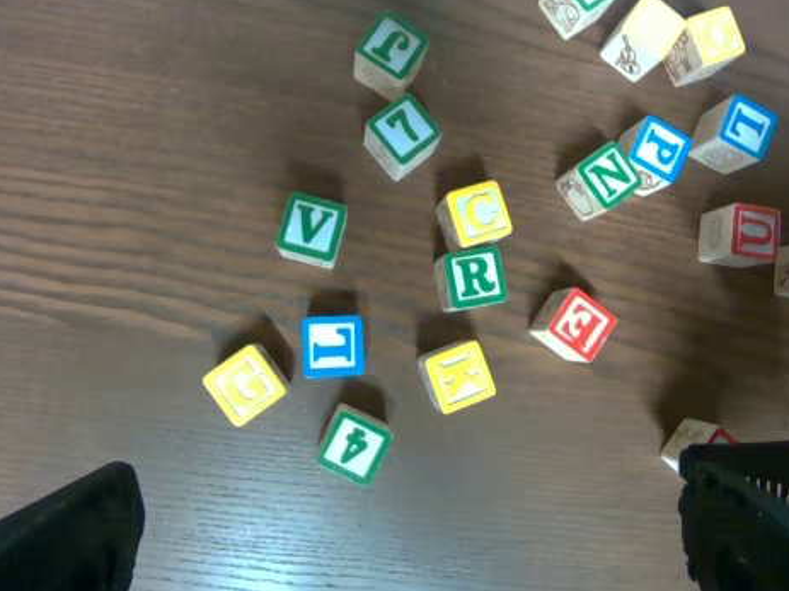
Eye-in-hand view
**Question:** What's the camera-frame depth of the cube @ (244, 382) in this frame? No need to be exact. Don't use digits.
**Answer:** two hundred seventy-one millimetres

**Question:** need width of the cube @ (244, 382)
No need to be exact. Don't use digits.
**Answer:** thirty-three millimetres

